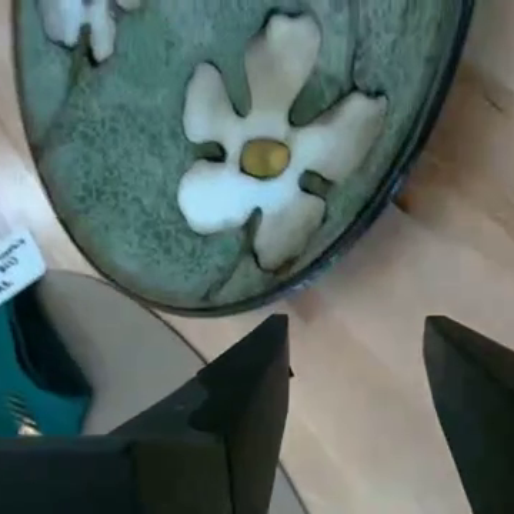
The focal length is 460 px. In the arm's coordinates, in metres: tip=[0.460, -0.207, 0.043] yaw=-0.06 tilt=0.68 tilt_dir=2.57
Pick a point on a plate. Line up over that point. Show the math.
Plate: at (222, 143)
Where the gripper would land: (428, 313)
Gap right in the image ≈ -0.074 m
Gap up in the image ≈ 0.059 m
Image right, in the arm's axes = (cos(yaw), sin(yaw)) = (cos(-0.06), sin(-0.06)) = (0.998, -0.060)
Image up, in the arm's axes = (-sin(yaw), cos(yaw)) = (0.060, 0.998)
Move = gap right * image right + gap up * image up = -0.074 * (0.998, -0.060) + 0.059 * (0.060, 0.998) = (-0.070, 0.063) m
Target = tip + move = (0.460, -0.207) + (-0.070, 0.063) = (0.390, -0.144) m
Distance to move = sqrt((-0.070)^2 + 0.063^2) = 0.094 m
Lined up before moving (within 0.02 m)? 0.094 >= 0.02, so no
